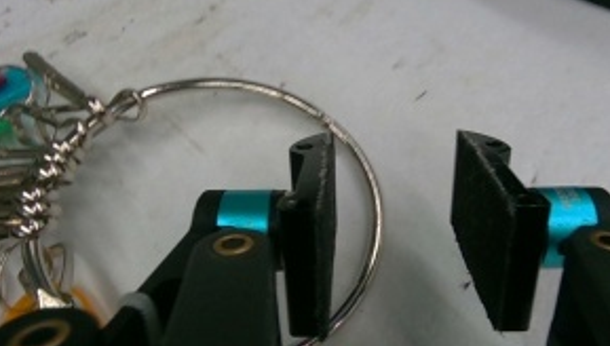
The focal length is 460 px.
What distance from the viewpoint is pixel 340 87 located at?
0.482 feet

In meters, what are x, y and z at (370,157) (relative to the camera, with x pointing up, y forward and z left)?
(0.004, 0.131, -0.019)

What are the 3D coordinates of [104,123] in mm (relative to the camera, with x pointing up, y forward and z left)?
(14, 142, 58)

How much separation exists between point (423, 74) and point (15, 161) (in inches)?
4.60

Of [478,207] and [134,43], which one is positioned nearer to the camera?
[478,207]

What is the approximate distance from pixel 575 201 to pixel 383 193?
5.6 centimetres

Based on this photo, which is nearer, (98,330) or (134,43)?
(98,330)

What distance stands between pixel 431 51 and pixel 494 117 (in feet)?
0.107

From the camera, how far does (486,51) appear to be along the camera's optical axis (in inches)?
5.76

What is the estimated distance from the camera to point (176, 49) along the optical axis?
0.548 ft

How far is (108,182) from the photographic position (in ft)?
0.462

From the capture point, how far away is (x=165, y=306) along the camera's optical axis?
75mm

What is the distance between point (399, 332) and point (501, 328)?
31mm

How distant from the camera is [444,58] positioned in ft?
0.483

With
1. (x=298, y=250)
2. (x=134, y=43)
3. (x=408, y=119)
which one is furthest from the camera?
(x=134, y=43)

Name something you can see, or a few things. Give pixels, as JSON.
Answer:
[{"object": "big key ring", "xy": [368, 178]}]

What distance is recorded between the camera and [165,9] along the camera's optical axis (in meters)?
0.179

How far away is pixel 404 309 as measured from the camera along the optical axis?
10.7cm
